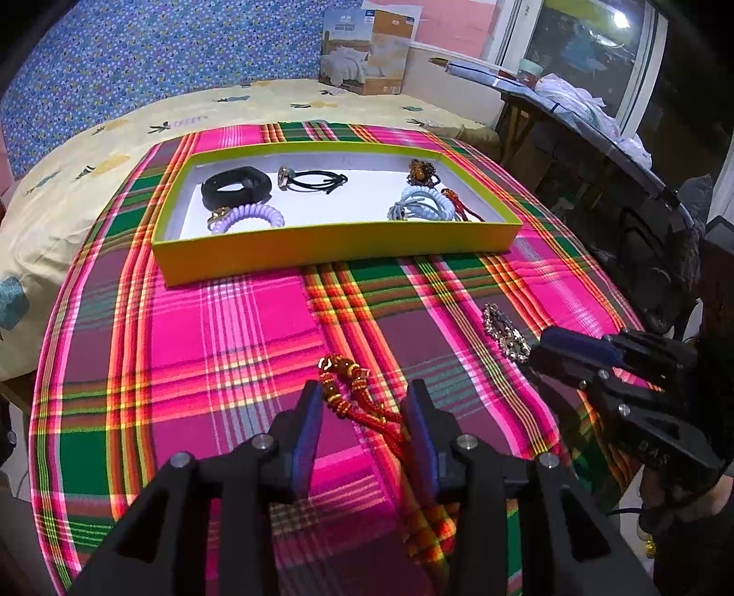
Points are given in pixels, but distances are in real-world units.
the spot at pixel (455, 430) to the spot at pixel (310, 134) dist: 410 mm
Euclidean distance the spot at pixel (347, 325) to the spot at pixel (551, 107): 655 mm
the spot at pixel (211, 115) → the spot at pixel (439, 373) length: 986 mm
camera range to the spot at pixel (310, 134): 343 mm
estimated depth of the spot at pixel (439, 373): 144 mm
nearest pick (the spot at pixel (314, 253), the spot at pixel (551, 107)): The spot at pixel (314, 253)
more distant: the spot at pixel (347, 325) or the spot at pixel (211, 115): The spot at pixel (211, 115)
camera depth of the spot at pixel (455, 430): 84 mm
